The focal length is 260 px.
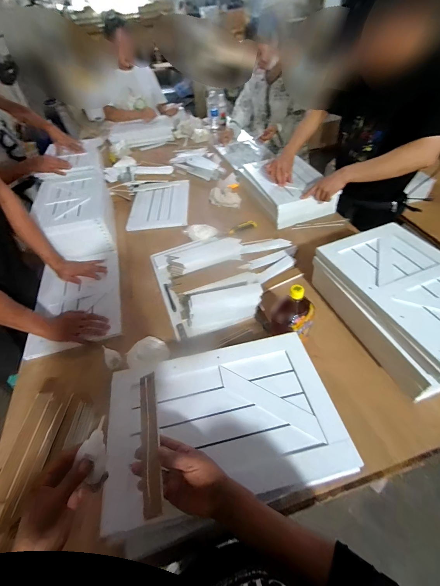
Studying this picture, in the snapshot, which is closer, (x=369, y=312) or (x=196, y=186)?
(x=369, y=312)

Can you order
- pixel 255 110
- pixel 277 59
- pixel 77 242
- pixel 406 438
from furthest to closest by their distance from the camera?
pixel 255 110, pixel 277 59, pixel 77 242, pixel 406 438

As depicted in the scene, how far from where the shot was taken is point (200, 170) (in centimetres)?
155.5

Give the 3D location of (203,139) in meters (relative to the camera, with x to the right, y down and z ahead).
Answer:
(-0.120, -1.117, 1.923)

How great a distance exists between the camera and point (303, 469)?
0.446 metres

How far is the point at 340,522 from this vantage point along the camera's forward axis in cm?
114.5

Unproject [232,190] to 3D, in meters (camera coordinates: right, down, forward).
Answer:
(0.061, -0.496, 1.281)

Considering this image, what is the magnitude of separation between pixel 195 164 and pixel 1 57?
36.29 inches

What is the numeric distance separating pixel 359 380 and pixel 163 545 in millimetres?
528

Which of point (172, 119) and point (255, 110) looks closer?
point (255, 110)

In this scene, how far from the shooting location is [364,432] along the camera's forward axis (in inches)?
23.41

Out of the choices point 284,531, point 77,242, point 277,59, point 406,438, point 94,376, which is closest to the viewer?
point 284,531

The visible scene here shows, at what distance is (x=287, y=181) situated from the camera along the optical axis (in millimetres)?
1154

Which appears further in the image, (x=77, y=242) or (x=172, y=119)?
(x=172, y=119)

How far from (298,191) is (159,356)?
87.8 cm

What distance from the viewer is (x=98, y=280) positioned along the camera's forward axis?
3.202 ft

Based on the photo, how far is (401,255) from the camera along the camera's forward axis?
725mm

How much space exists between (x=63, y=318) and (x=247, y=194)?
94.5 cm

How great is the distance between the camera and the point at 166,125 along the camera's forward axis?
6.305 ft

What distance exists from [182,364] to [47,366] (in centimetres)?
41.7

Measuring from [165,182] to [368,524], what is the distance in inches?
73.00

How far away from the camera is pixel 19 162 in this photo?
130.0 cm

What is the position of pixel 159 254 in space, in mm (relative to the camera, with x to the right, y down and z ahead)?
(-231, -146, 1010)
